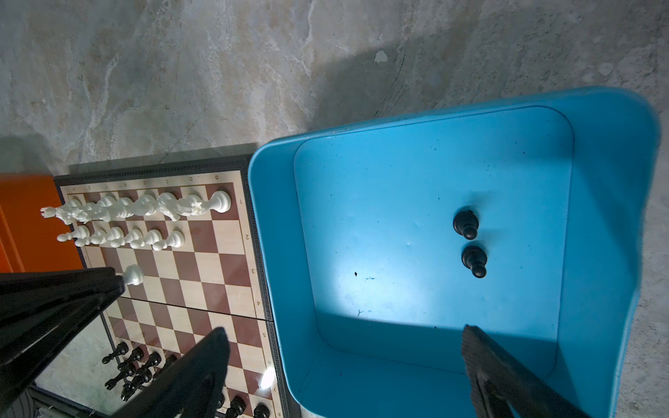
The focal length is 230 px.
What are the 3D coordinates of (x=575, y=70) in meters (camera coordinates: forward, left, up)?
(0.130, -0.128, 0.070)

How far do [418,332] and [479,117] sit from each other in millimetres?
158

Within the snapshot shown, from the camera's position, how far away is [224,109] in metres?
0.21

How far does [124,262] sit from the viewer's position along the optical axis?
27.8 centimetres

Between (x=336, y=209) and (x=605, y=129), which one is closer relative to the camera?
(x=605, y=129)

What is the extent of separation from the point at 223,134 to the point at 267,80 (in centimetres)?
6.3

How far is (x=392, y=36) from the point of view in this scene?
154 millimetres

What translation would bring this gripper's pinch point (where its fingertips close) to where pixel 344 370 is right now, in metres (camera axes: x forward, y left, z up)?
(0.110, -0.001, -0.083)

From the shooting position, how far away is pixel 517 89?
5.50 inches

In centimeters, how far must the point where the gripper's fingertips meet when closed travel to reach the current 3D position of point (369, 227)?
10.0

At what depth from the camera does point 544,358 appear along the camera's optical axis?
0.544ft

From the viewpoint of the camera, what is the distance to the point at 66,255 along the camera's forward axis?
31.9cm

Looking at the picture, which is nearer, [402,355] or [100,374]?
[402,355]

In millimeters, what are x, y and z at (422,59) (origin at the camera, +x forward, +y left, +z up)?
(151, -50, 88)

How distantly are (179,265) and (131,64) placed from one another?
0.626 feet

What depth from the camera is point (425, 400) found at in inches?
6.84

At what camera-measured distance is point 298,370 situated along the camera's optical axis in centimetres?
18.4

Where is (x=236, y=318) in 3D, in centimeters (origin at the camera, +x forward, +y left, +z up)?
(23.9, 10.8, -10.8)

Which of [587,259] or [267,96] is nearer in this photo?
[587,259]

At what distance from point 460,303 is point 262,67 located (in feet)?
0.75

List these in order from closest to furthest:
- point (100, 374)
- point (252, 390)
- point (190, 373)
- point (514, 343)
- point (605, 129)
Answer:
point (190, 373), point (605, 129), point (514, 343), point (252, 390), point (100, 374)

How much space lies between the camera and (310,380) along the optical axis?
19.1cm

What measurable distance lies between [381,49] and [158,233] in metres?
0.27

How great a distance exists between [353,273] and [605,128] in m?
0.17

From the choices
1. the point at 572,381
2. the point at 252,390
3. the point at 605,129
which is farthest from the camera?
the point at 252,390

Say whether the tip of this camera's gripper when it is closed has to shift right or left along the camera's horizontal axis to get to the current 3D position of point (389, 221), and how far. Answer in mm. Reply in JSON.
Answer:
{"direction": "right", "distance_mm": 36}

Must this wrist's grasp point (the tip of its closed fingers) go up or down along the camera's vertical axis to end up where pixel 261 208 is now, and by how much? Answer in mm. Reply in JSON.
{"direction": "up", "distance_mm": 49}
